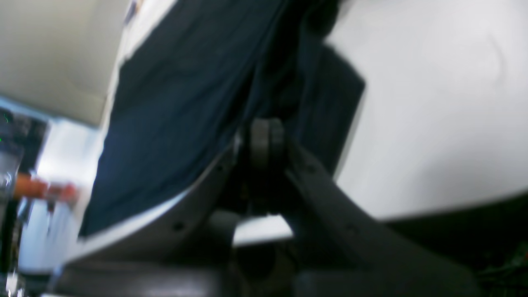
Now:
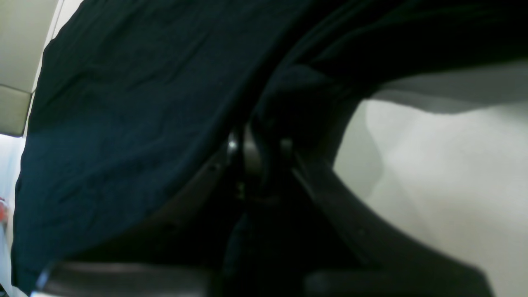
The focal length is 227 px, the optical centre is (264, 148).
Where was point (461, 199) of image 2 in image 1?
[354, 12]
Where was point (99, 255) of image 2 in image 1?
on the gripper
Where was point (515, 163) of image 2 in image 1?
out of view
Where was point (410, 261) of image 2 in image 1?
on the gripper
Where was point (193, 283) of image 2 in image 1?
on the gripper
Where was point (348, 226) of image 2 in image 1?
on the gripper
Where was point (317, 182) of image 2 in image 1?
on the gripper
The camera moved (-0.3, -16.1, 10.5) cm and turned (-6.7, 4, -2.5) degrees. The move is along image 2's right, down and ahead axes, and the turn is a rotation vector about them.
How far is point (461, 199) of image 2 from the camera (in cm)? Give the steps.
Match in image 1: (354, 12)
Lens distortion: small
Corrected for the turn = (354, 12) rotated by (6.7, -4, 2.5) degrees = (349, -18)
Shift in y = -18 - 199 = -217 px
Pixels from centre = -18 - 148 = -166 px
Depth = (focal length * move down - pixels from centre * move ahead) / shift = (227 * (-16.1) - (-166) * 10.5) / (-217) = (-3654.7 - (-1743)) / (-217) = -1911.7 / (-217) = 8.8 cm
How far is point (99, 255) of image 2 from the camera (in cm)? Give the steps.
Match in image 1: it moves with the camera, so can't triangulate
Depth: about 4.7 cm
